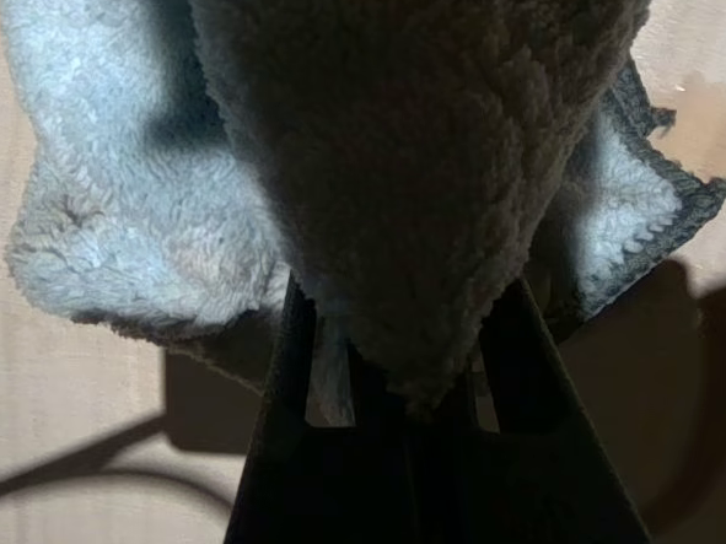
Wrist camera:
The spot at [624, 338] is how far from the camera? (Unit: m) Roughly 0.189 meters.
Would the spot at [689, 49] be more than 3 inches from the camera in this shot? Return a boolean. True
